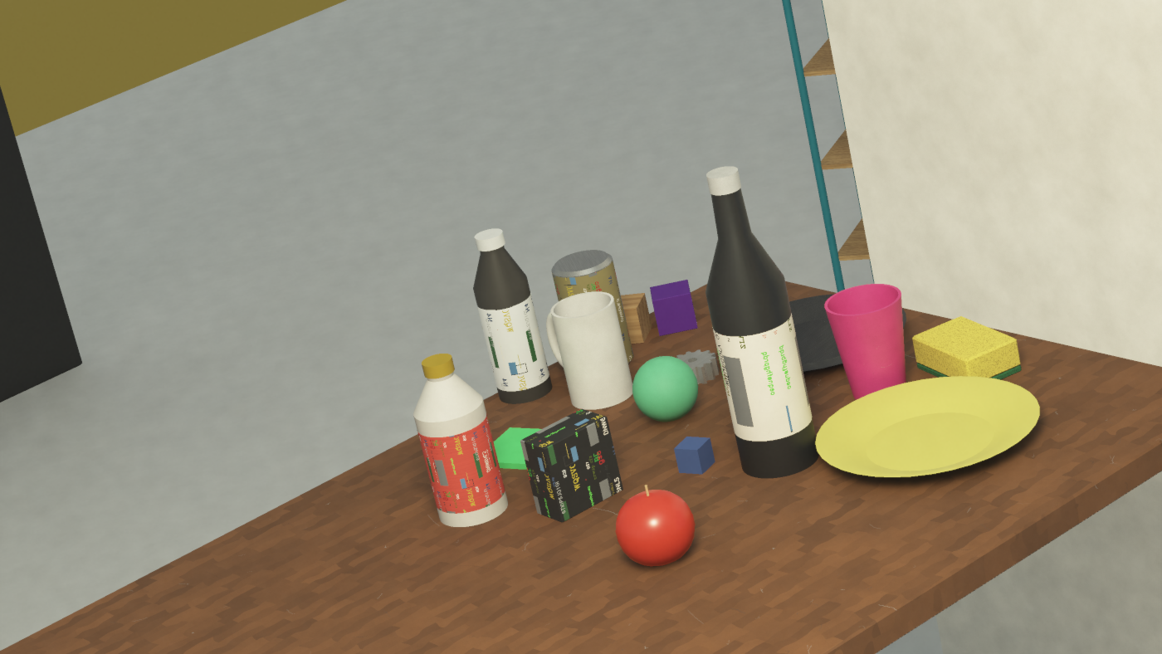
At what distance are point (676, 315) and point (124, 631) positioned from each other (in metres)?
0.73

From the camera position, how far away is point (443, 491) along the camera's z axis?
111.96 inches

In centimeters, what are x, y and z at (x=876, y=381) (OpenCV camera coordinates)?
(29.3, 5.4, 290.6)

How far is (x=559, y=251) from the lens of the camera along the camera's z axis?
230.18 inches

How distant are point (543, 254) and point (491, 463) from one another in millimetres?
3017

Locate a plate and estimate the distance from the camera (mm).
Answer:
(927,427), 2832 mm

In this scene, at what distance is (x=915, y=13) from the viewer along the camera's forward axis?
325.2 centimetres

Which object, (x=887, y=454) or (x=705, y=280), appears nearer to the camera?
(x=887, y=454)

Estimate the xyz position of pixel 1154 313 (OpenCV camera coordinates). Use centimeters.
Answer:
(61.5, -1.5, 314.8)

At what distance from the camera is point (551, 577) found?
2712mm

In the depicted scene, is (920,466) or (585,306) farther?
(585,306)

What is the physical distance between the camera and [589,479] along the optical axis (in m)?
2.83

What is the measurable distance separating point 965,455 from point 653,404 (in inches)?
13.70

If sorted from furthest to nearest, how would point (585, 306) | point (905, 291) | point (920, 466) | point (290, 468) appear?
1. point (290, 468)
2. point (905, 291)
3. point (585, 306)
4. point (920, 466)

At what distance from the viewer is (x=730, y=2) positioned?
721.1 centimetres

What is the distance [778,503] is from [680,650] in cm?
27.0

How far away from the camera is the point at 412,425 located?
5.19m

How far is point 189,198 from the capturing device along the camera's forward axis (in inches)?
262.45
